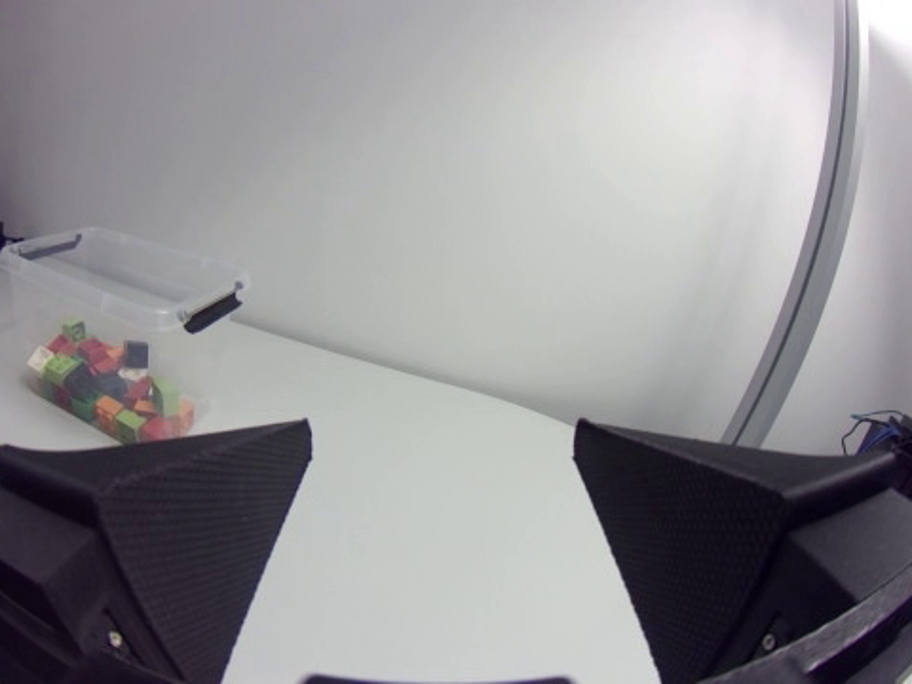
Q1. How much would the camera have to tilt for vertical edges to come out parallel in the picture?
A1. 19 degrees

